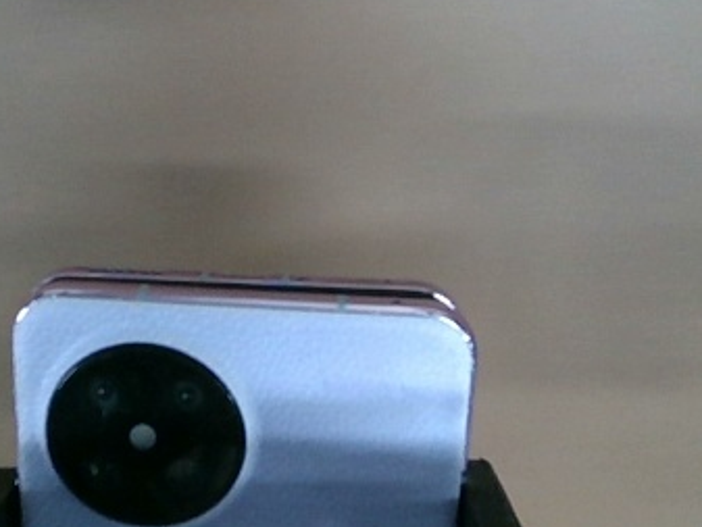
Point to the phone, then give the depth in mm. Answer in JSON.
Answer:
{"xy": [246, 494], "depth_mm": 129}

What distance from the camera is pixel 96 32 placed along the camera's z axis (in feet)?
0.734

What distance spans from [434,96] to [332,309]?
0.125m

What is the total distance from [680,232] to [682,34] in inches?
2.34

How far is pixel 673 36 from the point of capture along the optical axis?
22.5 centimetres

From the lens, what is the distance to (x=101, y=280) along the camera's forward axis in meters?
0.125

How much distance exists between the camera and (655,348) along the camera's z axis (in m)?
0.265

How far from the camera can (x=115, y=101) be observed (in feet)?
0.762

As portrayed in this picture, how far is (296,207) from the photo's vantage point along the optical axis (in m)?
0.246

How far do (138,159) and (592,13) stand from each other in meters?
0.138

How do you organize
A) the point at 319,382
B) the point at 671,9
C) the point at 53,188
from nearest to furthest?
the point at 319,382
the point at 671,9
the point at 53,188

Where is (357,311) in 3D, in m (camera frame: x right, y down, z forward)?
(0.001, 0.007, 0.123)

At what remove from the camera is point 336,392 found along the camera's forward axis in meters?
0.126

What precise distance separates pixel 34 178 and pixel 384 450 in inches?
6.39

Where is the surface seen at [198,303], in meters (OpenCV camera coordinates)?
(-0.023, 0.006, 0.121)

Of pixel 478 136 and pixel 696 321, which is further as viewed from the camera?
pixel 696 321

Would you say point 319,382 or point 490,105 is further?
point 490,105

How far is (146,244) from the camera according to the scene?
25.1 centimetres
